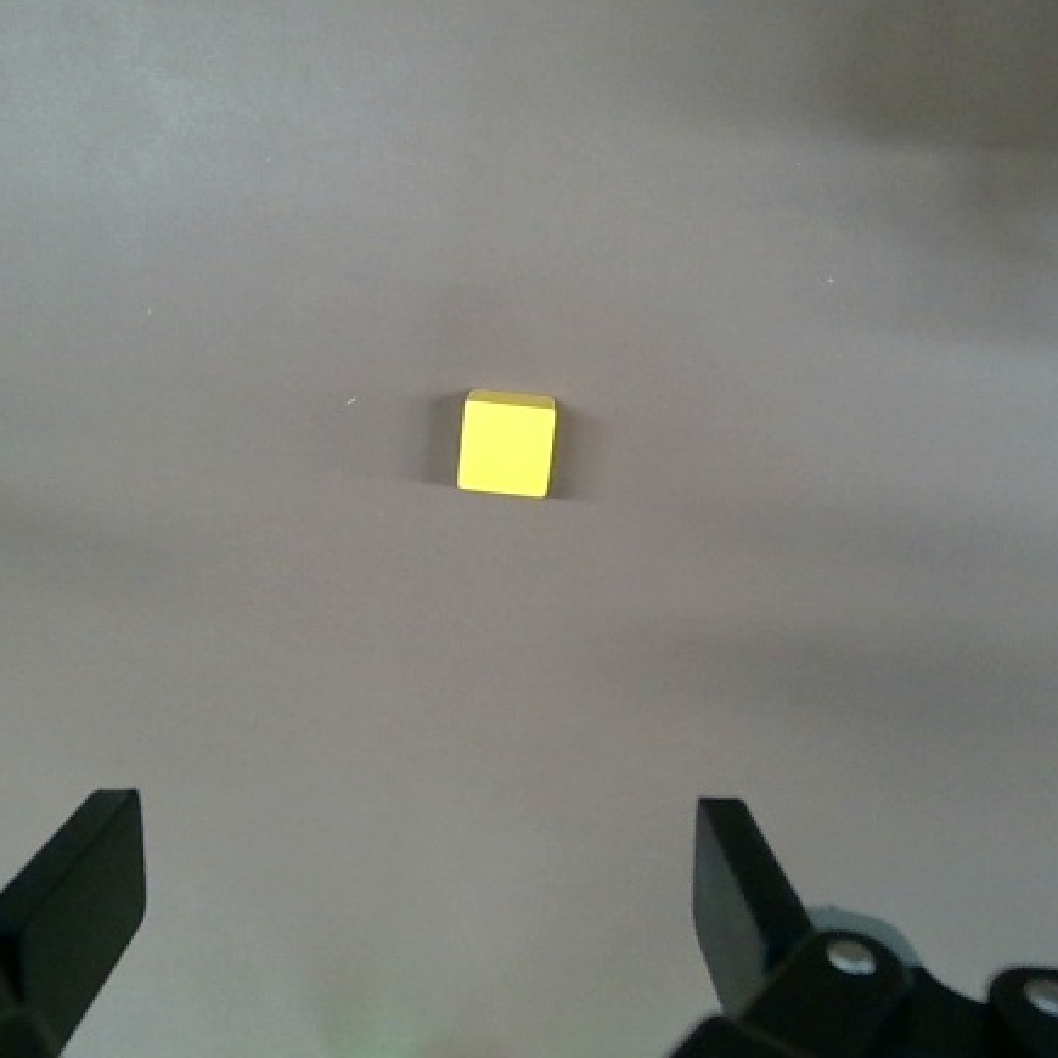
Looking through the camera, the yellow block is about 0.51 m away.
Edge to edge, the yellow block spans 0.05 m.
